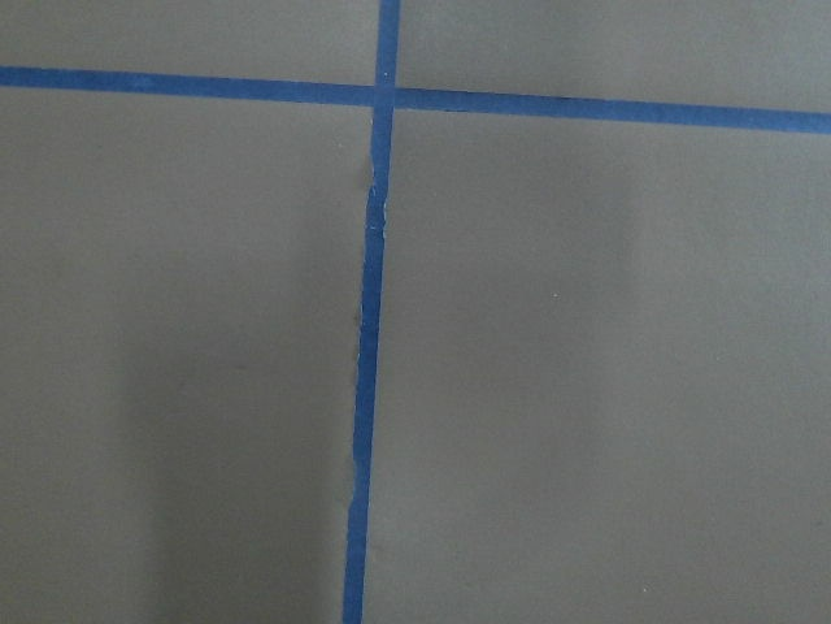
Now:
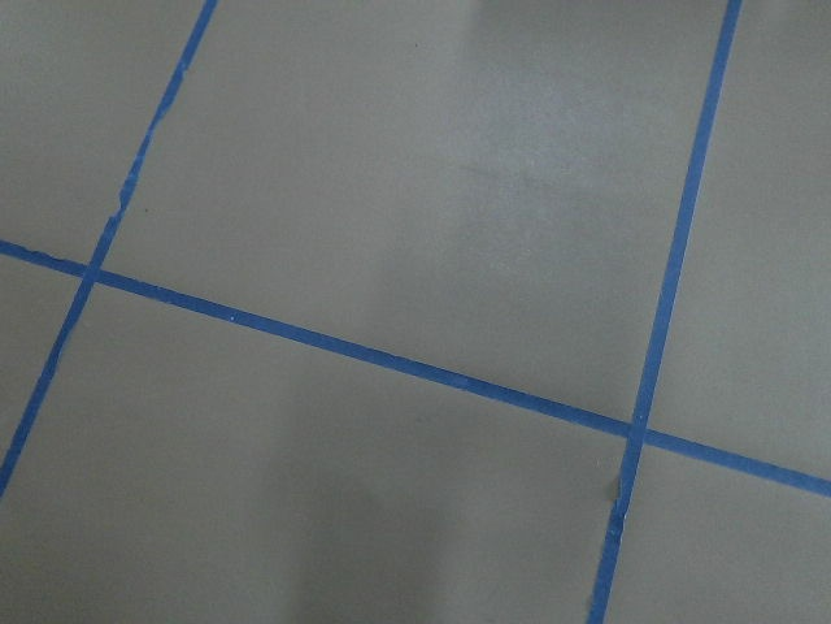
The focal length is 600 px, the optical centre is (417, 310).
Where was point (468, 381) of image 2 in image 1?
[151, 80]
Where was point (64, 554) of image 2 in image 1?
out of view
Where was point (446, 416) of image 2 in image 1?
[132, 133]
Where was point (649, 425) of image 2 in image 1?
[398, 83]
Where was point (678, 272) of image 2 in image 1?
out of view
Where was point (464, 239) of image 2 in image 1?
out of view
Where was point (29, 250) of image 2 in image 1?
out of view
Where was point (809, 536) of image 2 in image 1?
[614, 175]
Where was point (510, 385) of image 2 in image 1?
[209, 72]
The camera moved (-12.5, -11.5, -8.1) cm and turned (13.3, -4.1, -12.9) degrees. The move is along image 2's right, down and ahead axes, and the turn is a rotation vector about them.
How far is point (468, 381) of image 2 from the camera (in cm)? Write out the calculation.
Same point in image 1: (151, 80)
Lens distortion: small
Without the rotation = (151, 80) rotated by (-13.3, 4.1, 12.9) degrees = (254, 189)
Shift in x = 254 − 468 = -214 px
Pixels from centre = 254 − 417 = -163 px
Depth = (focal length × move right − pixels from centre × move ahead) / shift = (600 × (-12.5) − (-163) × (-8.1)) / (-214) = (-7500 − 1320.3) / (-214) = -8820.3 / (-214) = 41.2 cm
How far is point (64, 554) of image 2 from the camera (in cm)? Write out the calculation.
Same point in image 1: out of view, so can't triangulate
Depth ≈ 39.7 cm
